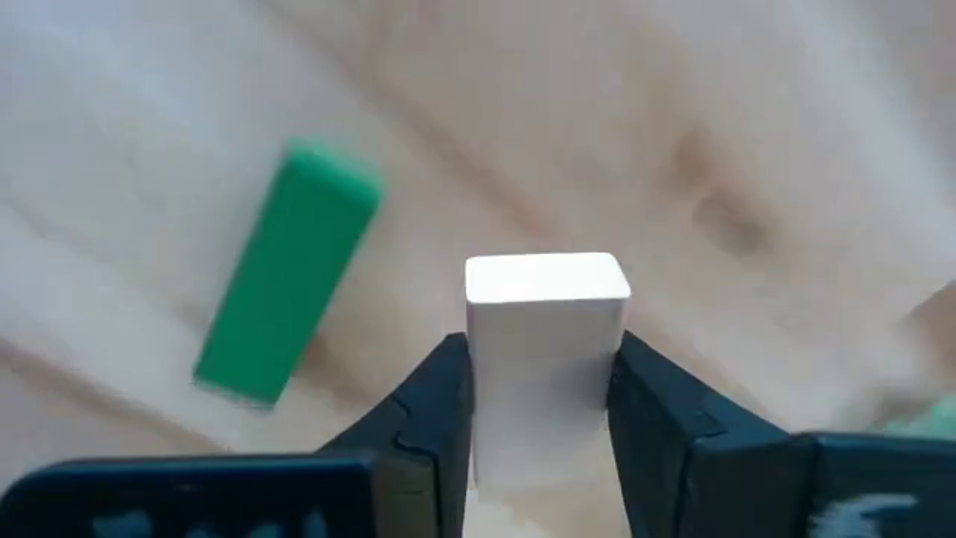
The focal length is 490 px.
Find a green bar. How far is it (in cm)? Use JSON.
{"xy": [287, 272], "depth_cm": 12.6}
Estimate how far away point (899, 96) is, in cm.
13.0
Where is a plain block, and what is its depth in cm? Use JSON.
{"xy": [541, 347], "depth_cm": 9.1}
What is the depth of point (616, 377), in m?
0.09
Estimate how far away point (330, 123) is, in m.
0.12
